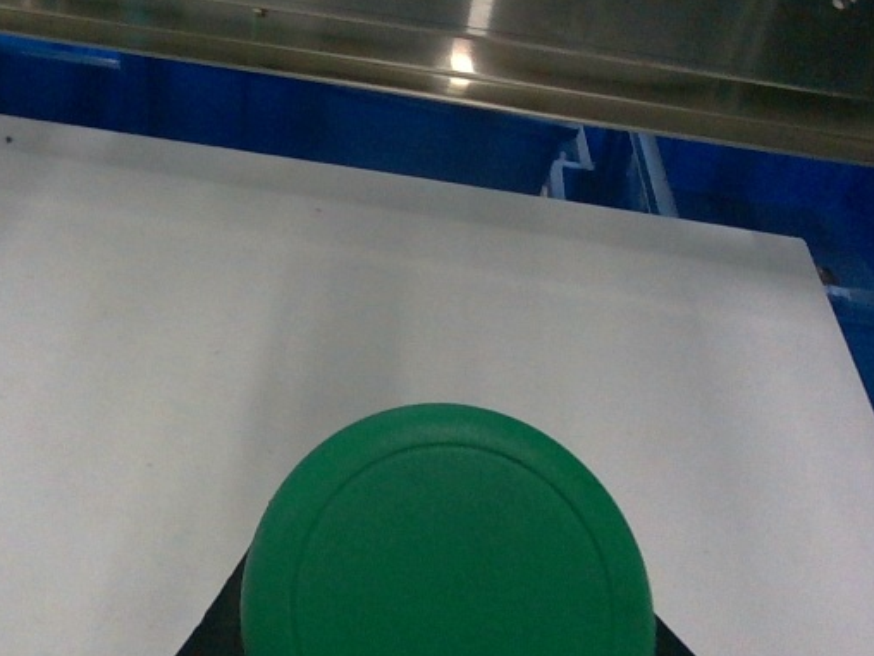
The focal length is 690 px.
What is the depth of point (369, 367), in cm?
34.0
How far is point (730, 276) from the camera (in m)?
0.404
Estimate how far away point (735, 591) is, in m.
0.284
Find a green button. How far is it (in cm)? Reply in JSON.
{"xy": [446, 591], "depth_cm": 6.4}
